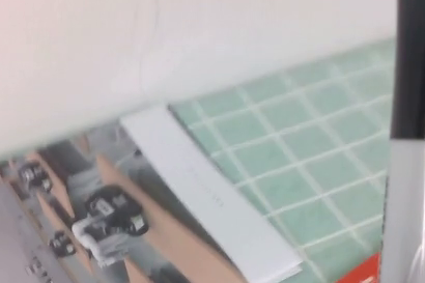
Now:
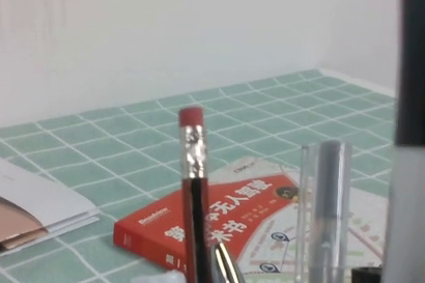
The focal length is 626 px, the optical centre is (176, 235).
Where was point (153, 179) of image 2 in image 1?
[359, 203]
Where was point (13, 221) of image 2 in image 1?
[223, 278]
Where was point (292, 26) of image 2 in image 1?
out of view
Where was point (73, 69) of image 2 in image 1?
[286, 33]
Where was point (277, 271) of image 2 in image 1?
out of view
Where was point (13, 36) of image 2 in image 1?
[230, 12]
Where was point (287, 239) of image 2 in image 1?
out of view
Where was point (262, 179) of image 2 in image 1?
out of view
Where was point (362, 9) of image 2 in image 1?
out of view
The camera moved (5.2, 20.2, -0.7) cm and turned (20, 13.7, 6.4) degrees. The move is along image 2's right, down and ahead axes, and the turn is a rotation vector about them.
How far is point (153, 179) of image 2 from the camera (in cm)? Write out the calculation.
Same point in image 1: (359, 203)
Lens distortion: small
Corrected for the turn = (359, 203) rotated by (-20, -13.7, -6.4) degrees = (215, 412)
Shift in y = 412 - 179 = 233 px
Pixels from centre = 412 - 235 = 177 px
Depth = (focal length * move down - pixels from centre * move ahead) / shift = (626 * 20.2 - 177 * (-0.7)) / 233 = (12645.2 - (-123.9)) / 233 = 12769.1 / 233 = 54.8 cm
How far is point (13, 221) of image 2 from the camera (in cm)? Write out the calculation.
Same point in image 1: (223, 278)
Lens distortion: small
Corrected for the turn = (223, 278) rotated by (-20, -13.7, -6.4) degrees = (87, 518)
Shift in y = 518 - 221 = 297 px
Pixels from centre = 518 - 235 = 283 px
Depth = (focal length * move down - pixels from centre * move ahead) / shift = (626 * 20.2 - 283 * (-0.7)) / 297 = (12645.2 - (-198.1)) / 297 = 12843.3 / 297 = 43.2 cm
